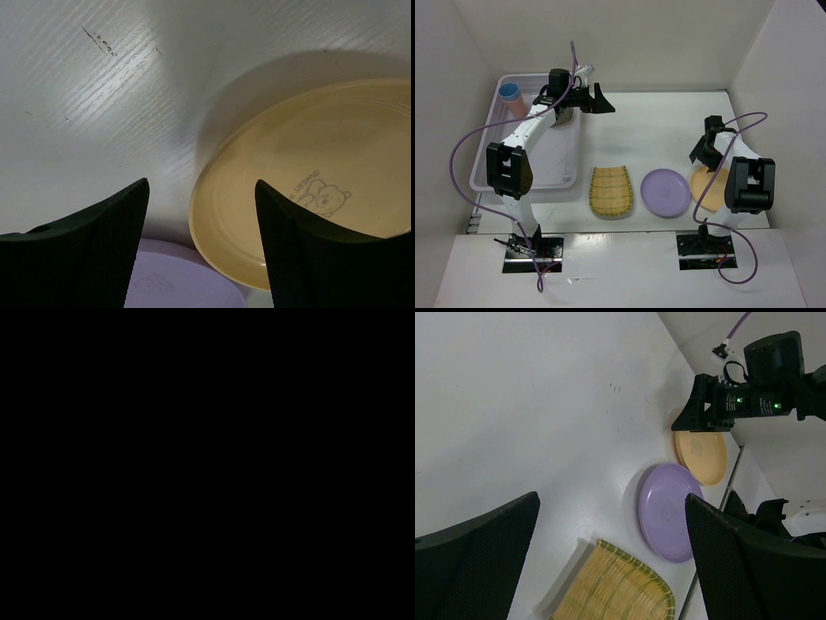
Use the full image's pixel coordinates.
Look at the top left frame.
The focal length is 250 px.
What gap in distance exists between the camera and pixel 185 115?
15.9cm

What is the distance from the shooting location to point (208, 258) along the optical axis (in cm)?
20.0

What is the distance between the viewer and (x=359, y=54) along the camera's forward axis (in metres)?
0.137

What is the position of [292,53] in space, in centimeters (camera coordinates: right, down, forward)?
(4.5, -5.4, 13.8)

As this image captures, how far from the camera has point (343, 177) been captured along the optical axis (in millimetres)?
184

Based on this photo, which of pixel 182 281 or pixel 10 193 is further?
pixel 182 281

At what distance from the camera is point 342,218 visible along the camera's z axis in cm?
20.7

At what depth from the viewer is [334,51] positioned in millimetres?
136

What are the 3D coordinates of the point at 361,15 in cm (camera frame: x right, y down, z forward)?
(7.7, -6.9, 12.7)

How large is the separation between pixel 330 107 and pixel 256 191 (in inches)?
2.69

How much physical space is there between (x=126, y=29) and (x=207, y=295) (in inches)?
10.58

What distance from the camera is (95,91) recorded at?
15.1 cm

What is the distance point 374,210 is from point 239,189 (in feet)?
0.373

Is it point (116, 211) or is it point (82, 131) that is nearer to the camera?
point (116, 211)

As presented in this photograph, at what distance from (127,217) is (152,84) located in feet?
0.258

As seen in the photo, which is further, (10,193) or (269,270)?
(10,193)

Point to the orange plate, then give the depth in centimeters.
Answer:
[308, 166], 17.9 centimeters

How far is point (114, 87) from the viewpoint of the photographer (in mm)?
150
